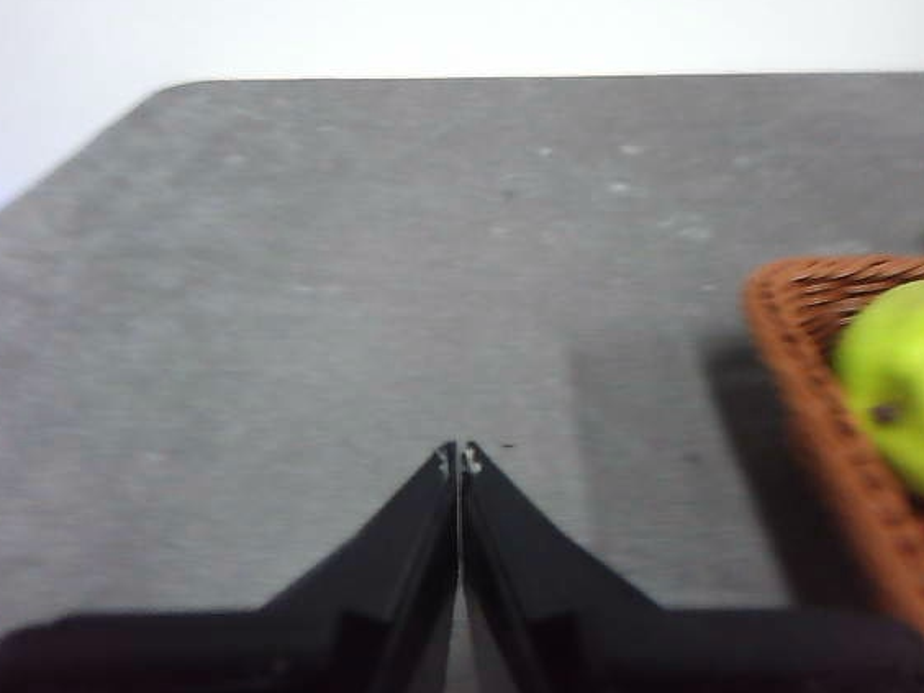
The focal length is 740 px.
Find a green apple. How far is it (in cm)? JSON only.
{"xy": [914, 382], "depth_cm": 22.5}
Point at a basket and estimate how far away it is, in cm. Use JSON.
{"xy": [808, 398], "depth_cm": 22.6}
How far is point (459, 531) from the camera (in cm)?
11.6
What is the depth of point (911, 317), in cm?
23.7
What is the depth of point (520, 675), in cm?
7.9
